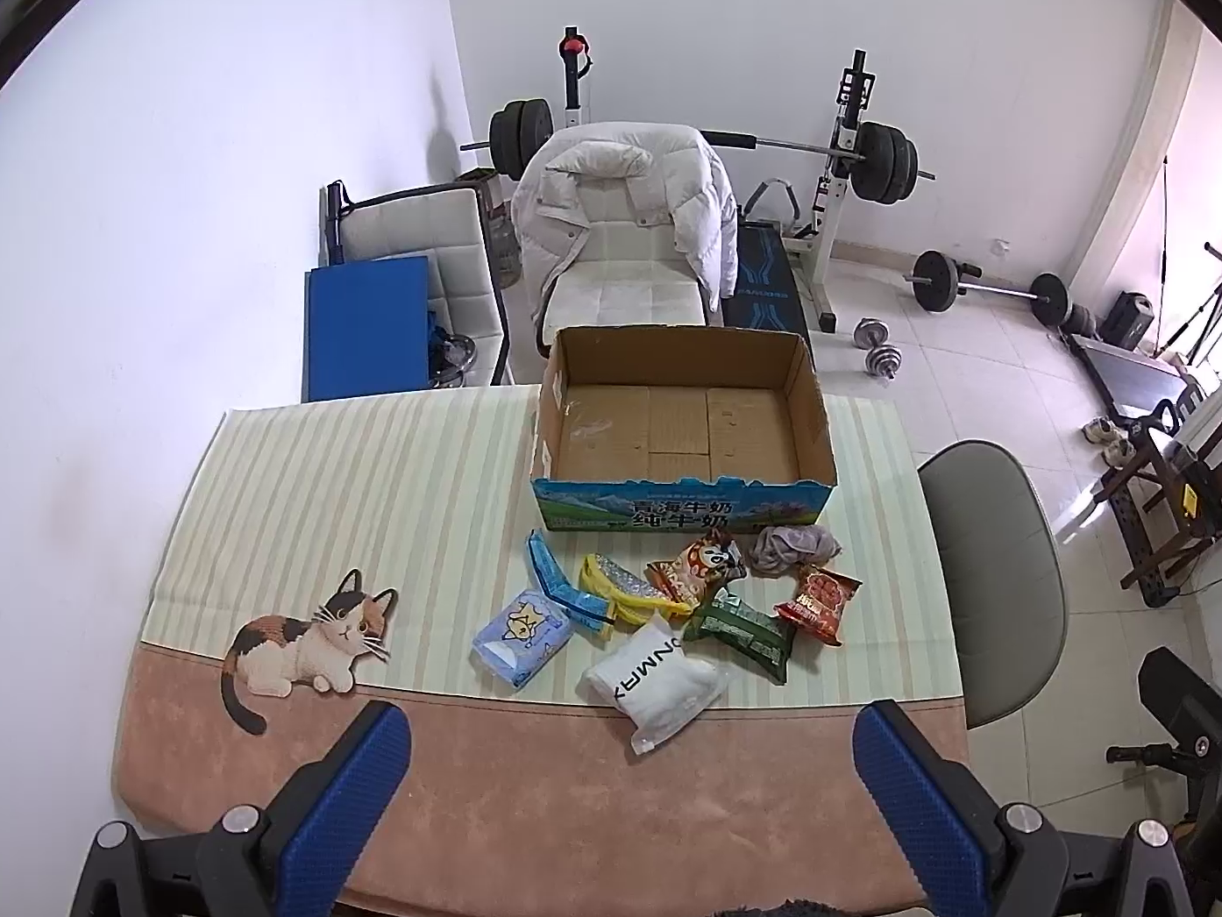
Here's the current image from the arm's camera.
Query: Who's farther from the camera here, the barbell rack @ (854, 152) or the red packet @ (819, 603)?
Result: the barbell rack
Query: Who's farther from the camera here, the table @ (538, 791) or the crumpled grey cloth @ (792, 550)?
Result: the crumpled grey cloth
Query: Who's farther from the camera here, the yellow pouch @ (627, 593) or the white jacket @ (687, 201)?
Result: the white jacket
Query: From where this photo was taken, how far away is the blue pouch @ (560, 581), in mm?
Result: ~565 mm
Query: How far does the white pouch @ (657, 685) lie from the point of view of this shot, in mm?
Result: ~510 mm
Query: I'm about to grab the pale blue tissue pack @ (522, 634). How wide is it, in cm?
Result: ~9.8 cm
